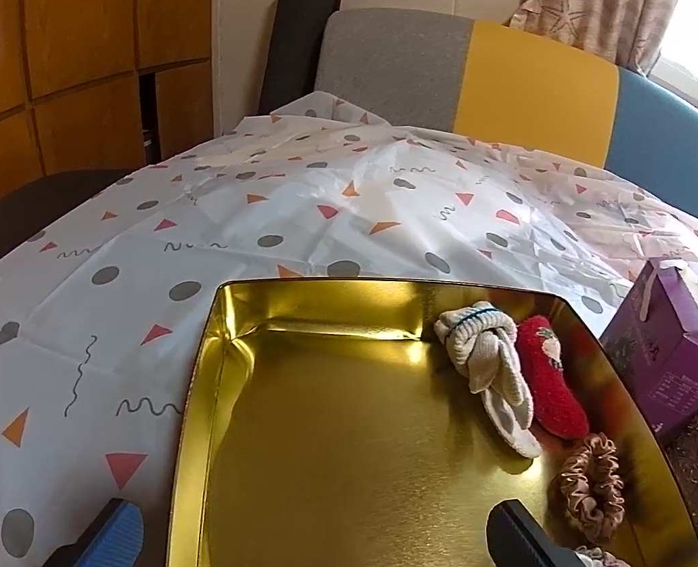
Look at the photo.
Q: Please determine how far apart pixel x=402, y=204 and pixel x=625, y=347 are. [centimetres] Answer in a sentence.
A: Measured point to point, pixel x=402, y=204 and pixel x=625, y=347 are 31.0 cm apart.
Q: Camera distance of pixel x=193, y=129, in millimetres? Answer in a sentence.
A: The camera sees pixel x=193, y=129 at a depth of 1339 mm.
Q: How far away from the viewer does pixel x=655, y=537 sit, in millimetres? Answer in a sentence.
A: The camera is separated from pixel x=655, y=537 by 173 mm.
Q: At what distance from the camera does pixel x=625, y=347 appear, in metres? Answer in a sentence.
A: From the viewpoint of this photo, pixel x=625, y=347 is 0.267 m away.
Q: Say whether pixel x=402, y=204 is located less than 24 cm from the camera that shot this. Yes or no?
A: no
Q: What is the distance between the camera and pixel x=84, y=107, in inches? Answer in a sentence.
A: The depth of pixel x=84, y=107 is 34.2 in.
